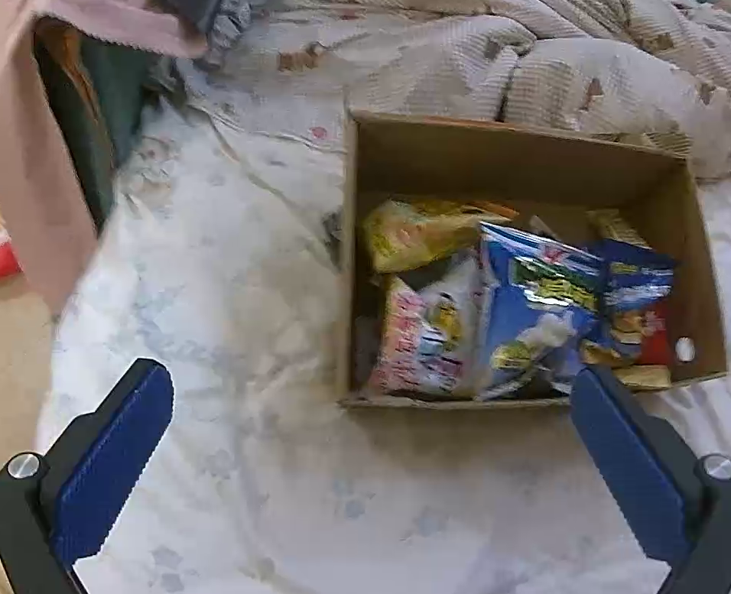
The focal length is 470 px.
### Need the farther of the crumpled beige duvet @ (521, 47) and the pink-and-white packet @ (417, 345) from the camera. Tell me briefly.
That's the crumpled beige duvet.

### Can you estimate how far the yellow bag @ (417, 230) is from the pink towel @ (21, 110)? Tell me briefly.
About 19.1 inches.

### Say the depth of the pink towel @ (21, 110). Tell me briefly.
It's roughly 16.3 inches from the lens.

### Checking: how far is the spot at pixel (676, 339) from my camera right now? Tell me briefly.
It's about 13.1 inches away.

